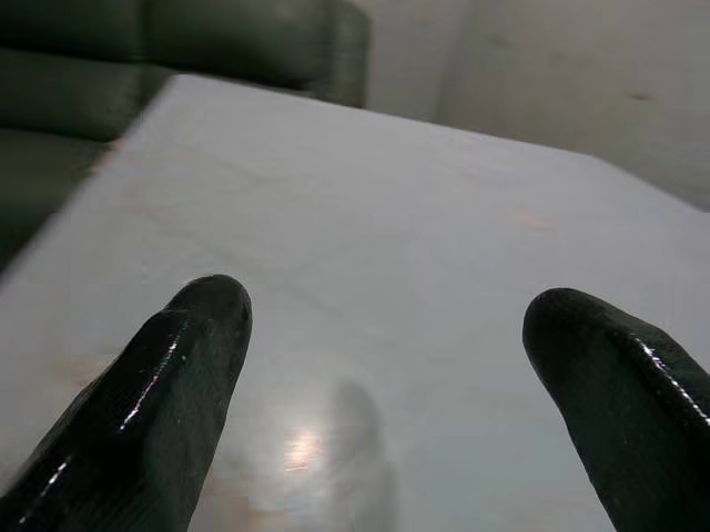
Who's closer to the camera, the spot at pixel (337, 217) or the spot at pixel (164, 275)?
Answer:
It looks like the spot at pixel (164, 275) is nearer.
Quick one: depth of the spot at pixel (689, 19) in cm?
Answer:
About 84.3cm.
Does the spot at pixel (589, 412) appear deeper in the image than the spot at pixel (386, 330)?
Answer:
no
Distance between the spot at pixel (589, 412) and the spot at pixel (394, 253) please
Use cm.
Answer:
26.3cm or so.
